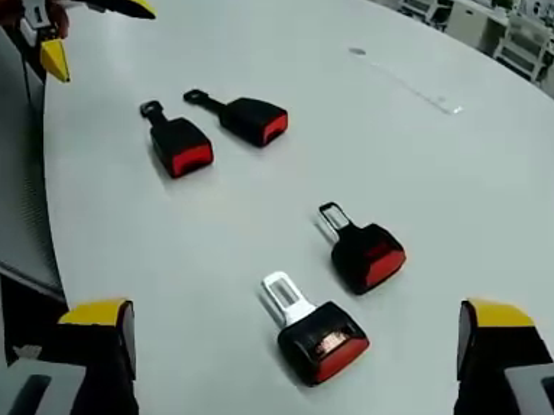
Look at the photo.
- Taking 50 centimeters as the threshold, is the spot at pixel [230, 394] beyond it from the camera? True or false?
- false
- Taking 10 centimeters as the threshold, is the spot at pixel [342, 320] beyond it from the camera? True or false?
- true
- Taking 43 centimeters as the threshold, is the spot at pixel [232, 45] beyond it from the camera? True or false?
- true
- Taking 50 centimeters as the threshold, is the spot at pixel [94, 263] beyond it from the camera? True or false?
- false
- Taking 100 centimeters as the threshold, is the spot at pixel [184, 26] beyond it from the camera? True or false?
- false
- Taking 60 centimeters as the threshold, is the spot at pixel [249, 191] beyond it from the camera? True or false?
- false
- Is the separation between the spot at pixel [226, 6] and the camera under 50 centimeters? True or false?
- false
